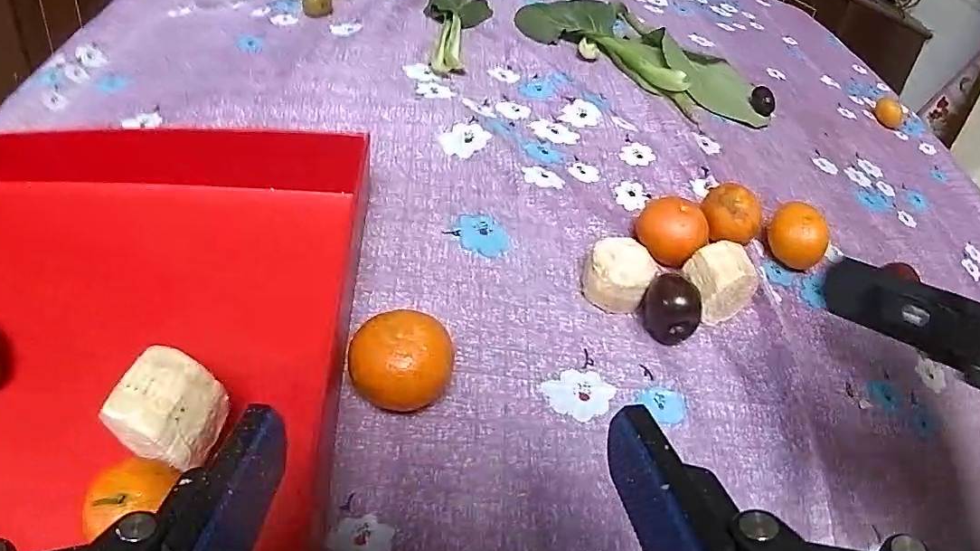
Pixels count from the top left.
If the camera had to face away from the red tray seen at (x=216, y=246), which way would it rotate, right or left?
Answer:
right
Trimming the picture from its right side, which would disappear sooner: the orange seen at (x=402, y=352) or the dark fruit seen at (x=673, y=303)?
Answer:
the dark fruit
If the dark fruit seen at (x=673, y=303) started tipping sideways toward the orange seen at (x=402, y=352), which side of the dark fruit seen at (x=673, y=303), right or left as the camera sees it, would need a brace?
Answer:
left
Suppose a camera move to centre the red tray seen at (x=216, y=246) is too small. Which side of centre will the red tray seen at (x=216, y=246) still be on, right or left?
Answer:
left
